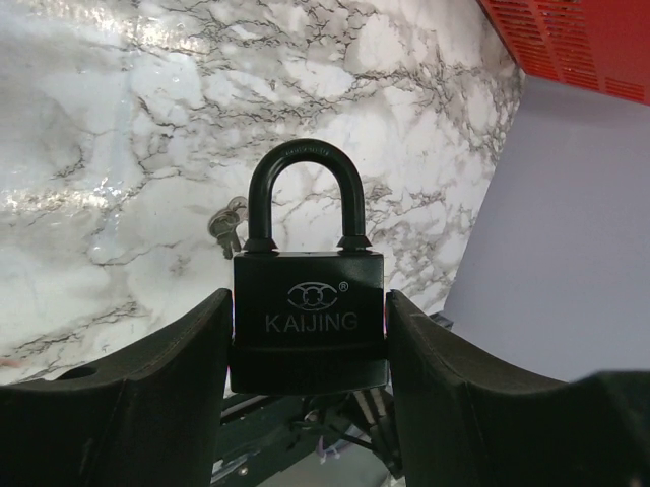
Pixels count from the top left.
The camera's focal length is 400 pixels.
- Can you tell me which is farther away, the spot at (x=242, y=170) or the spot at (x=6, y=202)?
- the spot at (x=242, y=170)
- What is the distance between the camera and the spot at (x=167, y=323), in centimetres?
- 28.6cm
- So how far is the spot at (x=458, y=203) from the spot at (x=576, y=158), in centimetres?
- 20.5cm
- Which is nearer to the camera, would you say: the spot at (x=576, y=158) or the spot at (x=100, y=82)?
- the spot at (x=100, y=82)
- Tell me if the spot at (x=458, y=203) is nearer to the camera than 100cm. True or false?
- true
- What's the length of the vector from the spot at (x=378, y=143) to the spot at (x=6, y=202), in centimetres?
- 29.8cm
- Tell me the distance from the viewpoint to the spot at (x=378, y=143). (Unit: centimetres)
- 39.0cm
